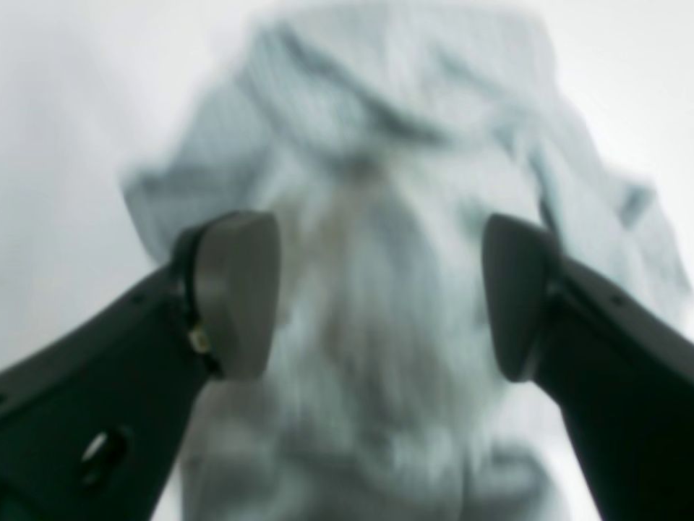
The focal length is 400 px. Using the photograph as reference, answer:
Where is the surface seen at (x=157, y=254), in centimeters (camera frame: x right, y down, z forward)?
(-9.7, -0.3, 21.3)

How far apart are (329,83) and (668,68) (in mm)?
292

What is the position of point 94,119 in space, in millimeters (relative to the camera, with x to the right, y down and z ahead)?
(-140, -79, 233)

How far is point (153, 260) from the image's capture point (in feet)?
0.695

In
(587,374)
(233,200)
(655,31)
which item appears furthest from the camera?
(655,31)

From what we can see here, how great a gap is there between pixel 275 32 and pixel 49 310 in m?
0.202

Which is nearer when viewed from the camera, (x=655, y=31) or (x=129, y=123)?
(x=129, y=123)

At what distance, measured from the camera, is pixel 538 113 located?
26.4 cm

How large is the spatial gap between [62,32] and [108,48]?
0.028 metres

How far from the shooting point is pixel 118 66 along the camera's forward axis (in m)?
0.244

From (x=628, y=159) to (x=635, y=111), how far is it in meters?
0.049

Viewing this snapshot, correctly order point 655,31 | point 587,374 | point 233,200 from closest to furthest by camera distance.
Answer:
point 587,374
point 233,200
point 655,31

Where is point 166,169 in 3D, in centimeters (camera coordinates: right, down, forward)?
(-9.8, -5.0, 22.7)

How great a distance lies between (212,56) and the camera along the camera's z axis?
0.253 meters

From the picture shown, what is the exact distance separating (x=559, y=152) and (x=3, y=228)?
1.067 feet

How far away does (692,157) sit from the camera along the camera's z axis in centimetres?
28.1

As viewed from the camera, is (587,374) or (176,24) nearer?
(587,374)

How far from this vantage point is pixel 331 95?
245 mm

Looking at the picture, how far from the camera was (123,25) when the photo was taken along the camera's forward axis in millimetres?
253

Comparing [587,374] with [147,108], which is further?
[147,108]

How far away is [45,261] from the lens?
0.208 m

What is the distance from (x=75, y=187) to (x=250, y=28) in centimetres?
14.4

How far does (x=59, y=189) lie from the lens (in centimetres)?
21.9
